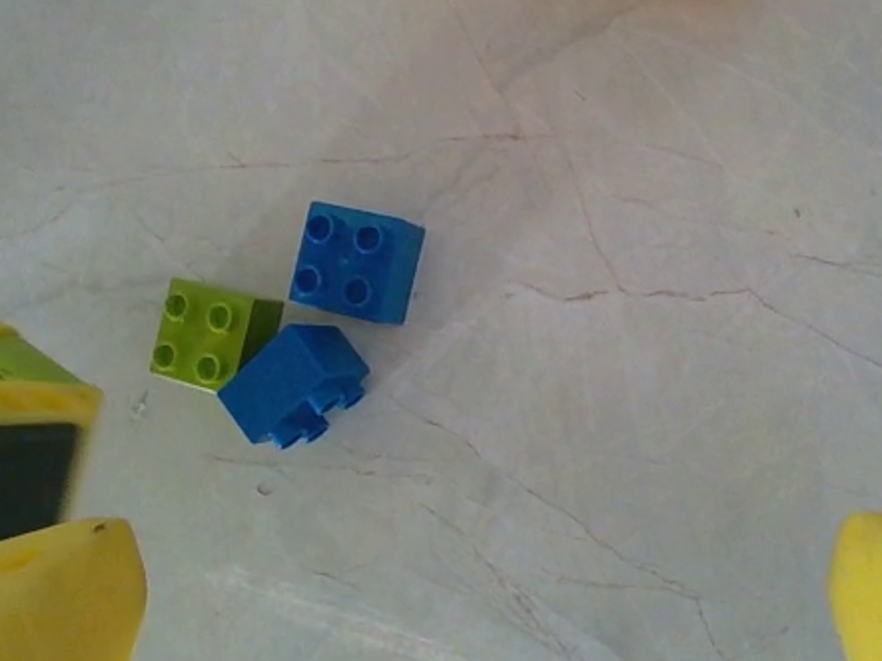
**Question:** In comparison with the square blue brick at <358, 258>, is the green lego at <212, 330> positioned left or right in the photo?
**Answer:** left

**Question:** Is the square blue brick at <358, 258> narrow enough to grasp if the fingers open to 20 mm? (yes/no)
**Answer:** no

